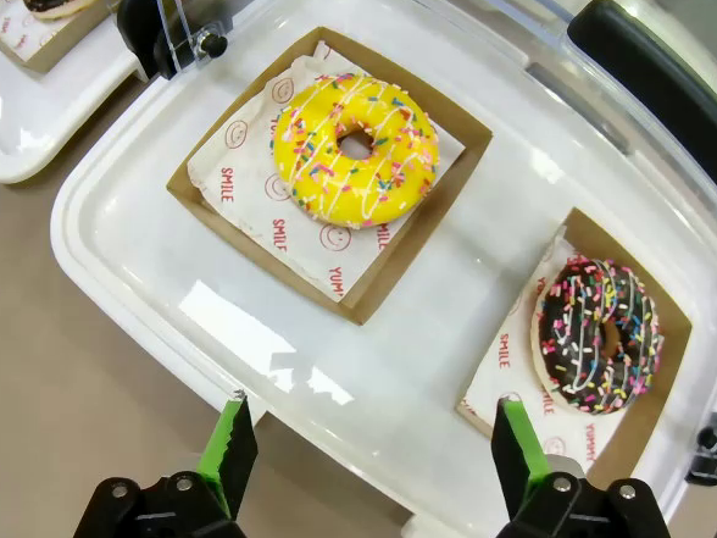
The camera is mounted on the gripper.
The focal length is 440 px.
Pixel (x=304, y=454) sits 24 cm from the camera.
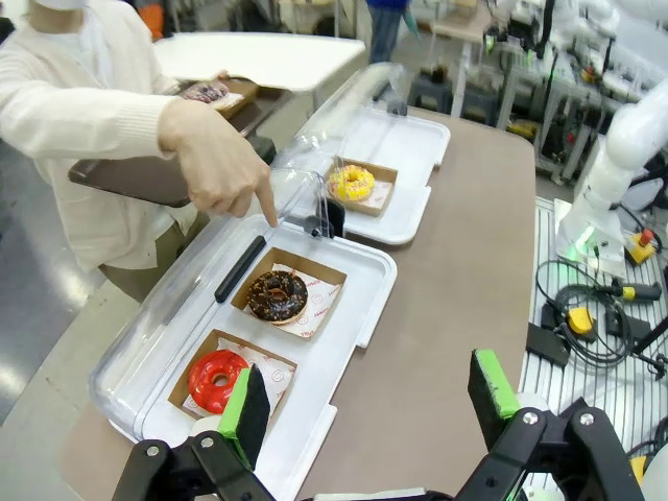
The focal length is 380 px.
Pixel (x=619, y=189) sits 70 cm from the camera.
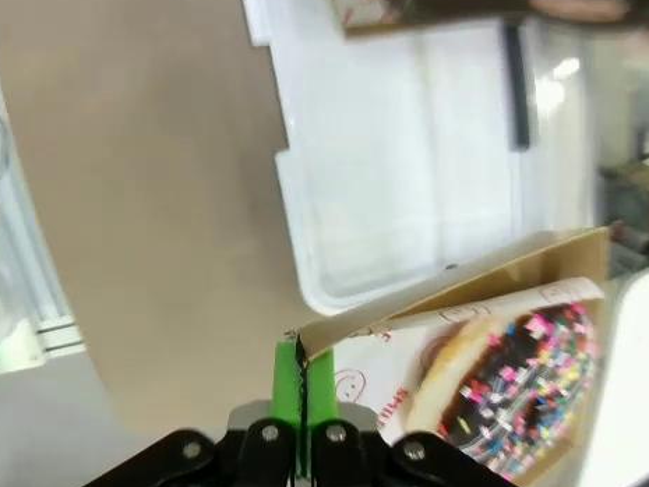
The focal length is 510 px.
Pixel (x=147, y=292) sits 49 cm from the camera.
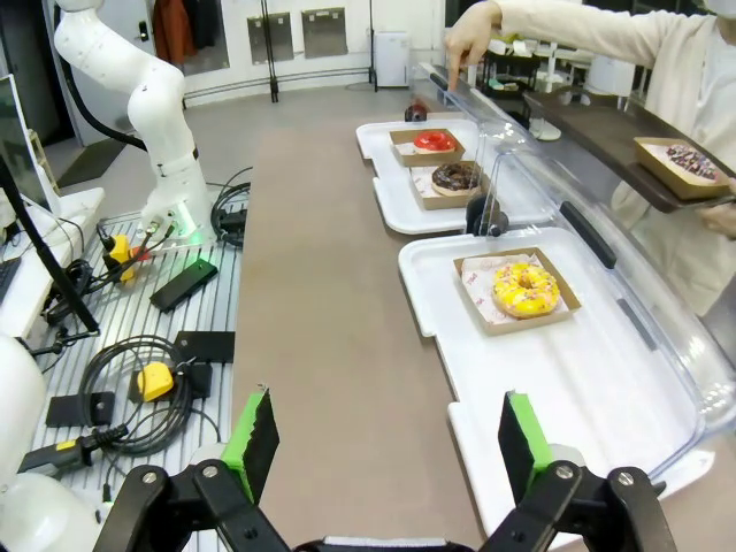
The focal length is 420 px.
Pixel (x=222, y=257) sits 89 cm from the camera.
